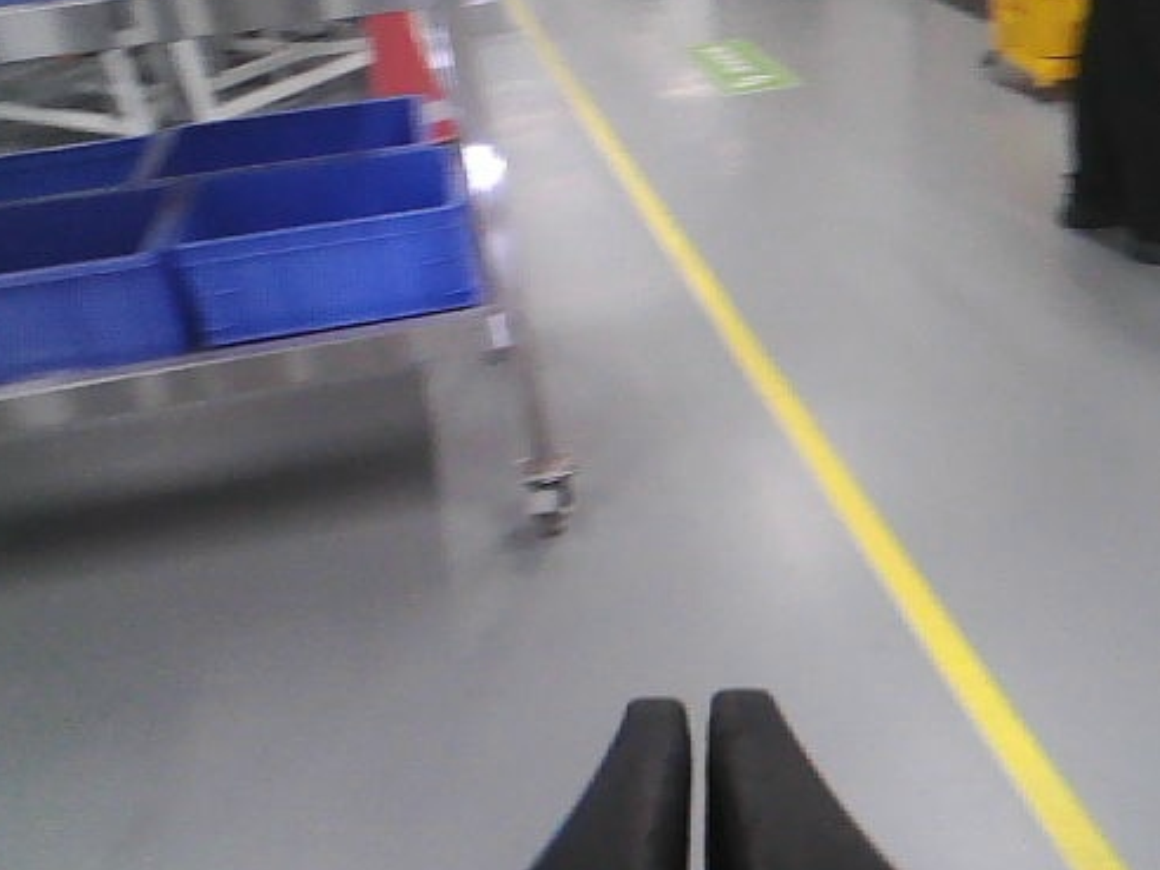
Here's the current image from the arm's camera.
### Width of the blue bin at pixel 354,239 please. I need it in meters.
0.42

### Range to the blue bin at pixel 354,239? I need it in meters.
1.69

